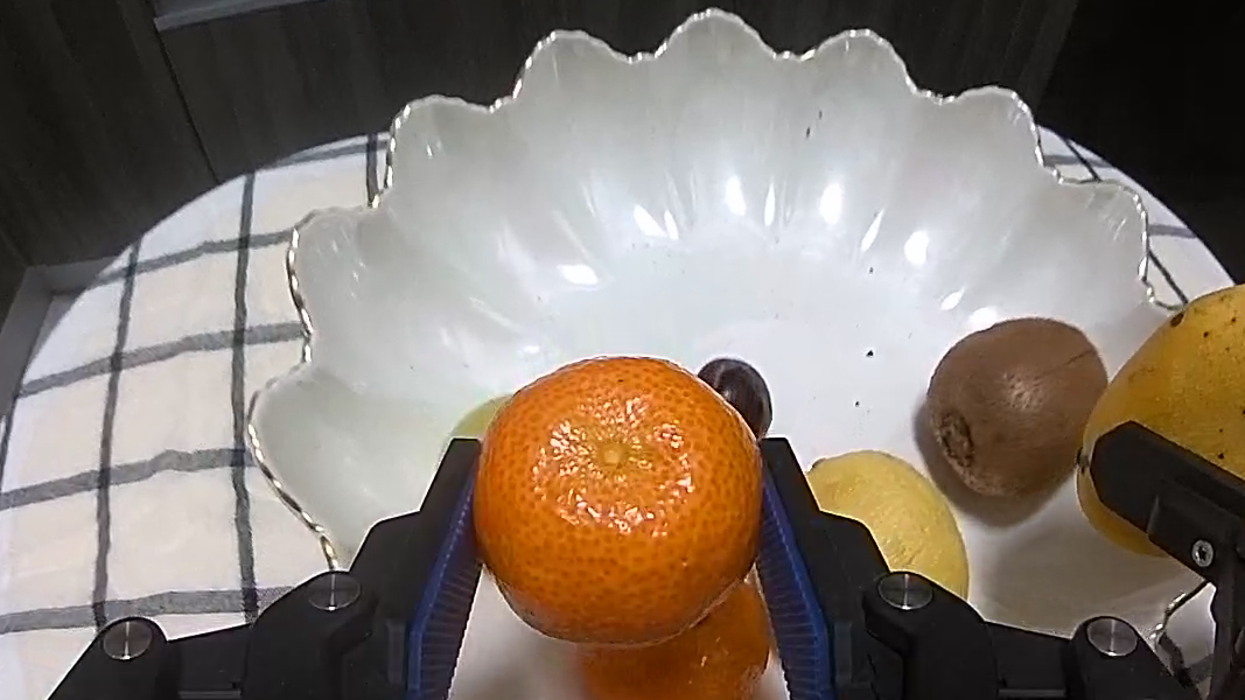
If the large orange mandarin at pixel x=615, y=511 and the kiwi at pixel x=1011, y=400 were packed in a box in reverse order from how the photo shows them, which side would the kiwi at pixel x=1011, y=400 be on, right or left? left
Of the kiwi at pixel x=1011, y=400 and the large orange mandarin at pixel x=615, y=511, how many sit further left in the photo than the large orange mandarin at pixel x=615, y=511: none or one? none
